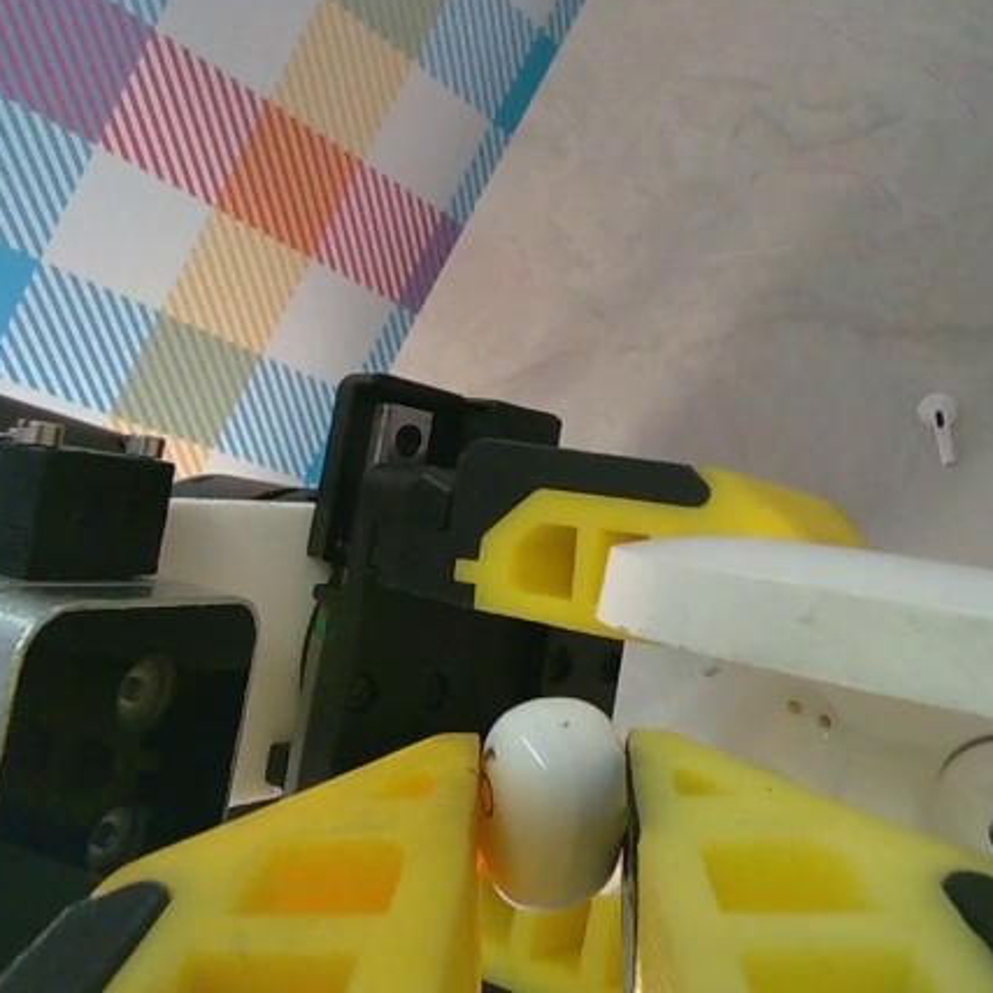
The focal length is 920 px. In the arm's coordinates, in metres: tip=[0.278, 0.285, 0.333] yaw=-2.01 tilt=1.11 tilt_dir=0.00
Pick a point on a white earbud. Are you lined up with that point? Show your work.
White earbud: at (549, 770)
Going straight down, the gripper lands at: (552, 782)
Gap right in the picture: about 0.004 m
Gap up in the picture: about 0.000 m
Picture right, in the arm's axes = (cos(yaw), sin(yaw)) = (cos(-2.01), sin(-2.01)) = (-0.425, -0.905)
Picture up, in the arm's axes = (-sin(yaw), cos(yaw)) = (0.905, -0.425)
Move = gap right * picture right + gap up * picture up = 0.004 * (-0.425, -0.905) + 0.000 * (0.905, -0.425) = (-0.002, -0.004) m
Goal = tip + move = (0.278, 0.285) + (-0.002, -0.004) = (0.276, 0.281) m
Length of the move = sqrt((-0.002)^2 + (-0.004)^2) = 0.004 m
Lined up (within 0.02 m)? 0.004 < 0.02, so yes
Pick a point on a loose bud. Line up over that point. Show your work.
Loose bud: at (938, 429)
Going straight down, the gripper lands at: (552, 782)
Gap right in the picture: about -0.035 m, after correcting for the viewing angle (in raw pixels, the point is right of the landing spot)
Gap up in the picture: about 0.179 m
Picture right, in the arm's axes = (cos(yaw), sin(yaw)) = (cos(-2.01), sin(-2.01)) = (-0.425, -0.905)
Picture up, in the arm's axes = (-sin(yaw), cos(yaw)) = (0.905, -0.425)
Move = gap right * picture right + gap up * picture up = -0.035 * (-0.425, -0.905) + 0.179 * (0.905, -0.425) = (0.177, -0.044) m
Goal = tip + move = (0.278, 0.285) + (0.177, -0.044) = (0.455, 0.241) m
Length of the move = sqrt(0.177^2 + (-0.044)^2) = 0.182 m
Already lined up (within 0.02 m)? 0.182 >= 0.02, so no
